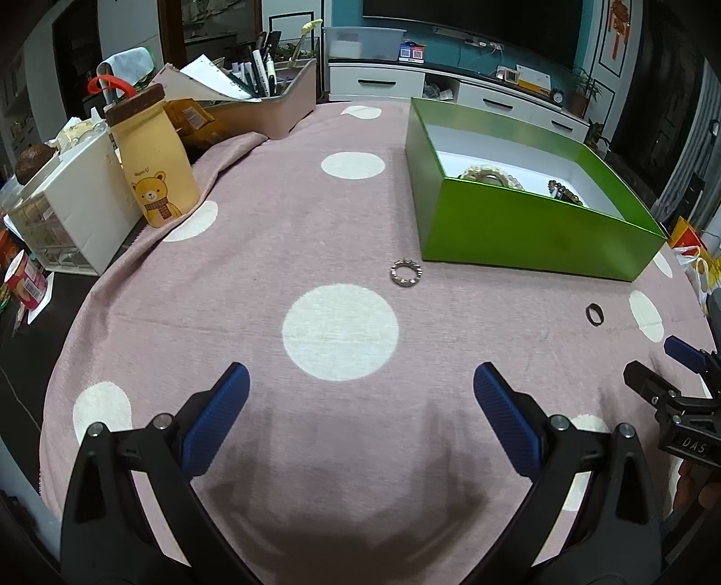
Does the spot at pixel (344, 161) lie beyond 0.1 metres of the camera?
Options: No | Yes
Yes
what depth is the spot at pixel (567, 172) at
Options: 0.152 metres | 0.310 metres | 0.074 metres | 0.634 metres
0.310 metres
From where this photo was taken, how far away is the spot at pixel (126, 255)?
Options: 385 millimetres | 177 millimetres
177 millimetres
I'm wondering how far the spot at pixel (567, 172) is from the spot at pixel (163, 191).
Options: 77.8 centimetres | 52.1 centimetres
52.1 centimetres
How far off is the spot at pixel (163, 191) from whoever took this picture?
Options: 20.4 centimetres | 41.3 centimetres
20.4 centimetres
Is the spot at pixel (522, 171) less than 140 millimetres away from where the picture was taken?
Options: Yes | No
No
